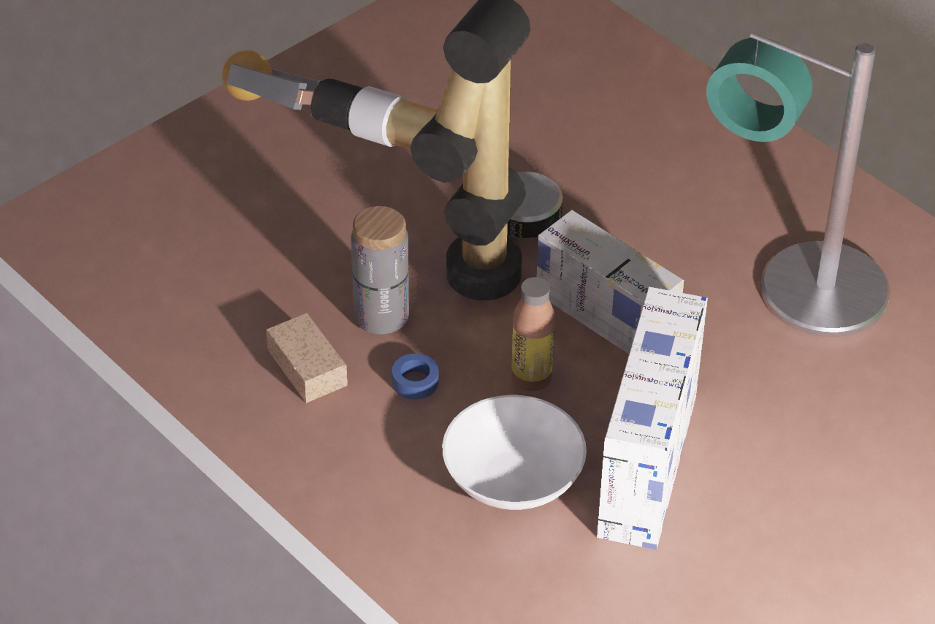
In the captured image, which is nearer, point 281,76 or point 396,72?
point 281,76

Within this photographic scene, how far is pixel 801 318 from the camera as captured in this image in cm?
261.7

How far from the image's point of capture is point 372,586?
2.369 metres

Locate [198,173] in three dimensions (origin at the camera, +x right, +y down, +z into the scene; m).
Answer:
(-0.320, -0.165, 2.794)

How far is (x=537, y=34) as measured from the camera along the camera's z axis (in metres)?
2.981

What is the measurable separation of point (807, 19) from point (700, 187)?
156.6 cm

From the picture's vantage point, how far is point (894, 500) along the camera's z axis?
245.3 centimetres

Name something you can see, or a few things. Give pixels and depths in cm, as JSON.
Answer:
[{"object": "box", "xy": [598, 278], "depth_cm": 255.7}, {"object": "bowl", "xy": [514, 451], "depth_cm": 249.0}]

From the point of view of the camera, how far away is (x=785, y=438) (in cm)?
251.3

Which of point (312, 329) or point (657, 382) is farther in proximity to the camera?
point (312, 329)

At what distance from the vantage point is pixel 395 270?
2.542 m

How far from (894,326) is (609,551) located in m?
0.463

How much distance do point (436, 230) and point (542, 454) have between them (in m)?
0.365

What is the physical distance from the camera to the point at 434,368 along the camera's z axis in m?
2.552

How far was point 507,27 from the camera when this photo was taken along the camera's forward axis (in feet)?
7.897

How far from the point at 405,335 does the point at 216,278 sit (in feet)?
0.763

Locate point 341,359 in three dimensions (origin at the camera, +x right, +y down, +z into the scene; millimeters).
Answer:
(-136, 51, 2540)
